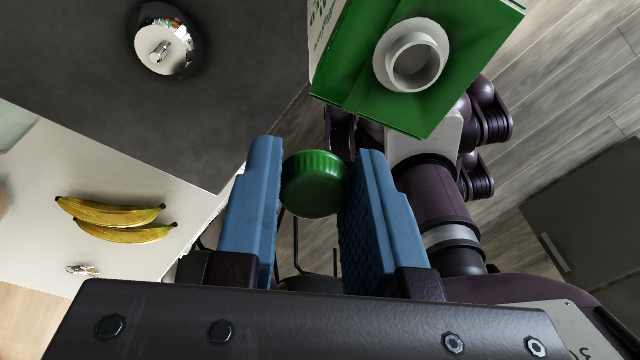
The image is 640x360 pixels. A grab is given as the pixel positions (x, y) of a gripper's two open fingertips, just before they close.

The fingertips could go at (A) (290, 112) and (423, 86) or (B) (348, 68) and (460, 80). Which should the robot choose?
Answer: B

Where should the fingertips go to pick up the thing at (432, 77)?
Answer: [[365, 88], [461, 23]]

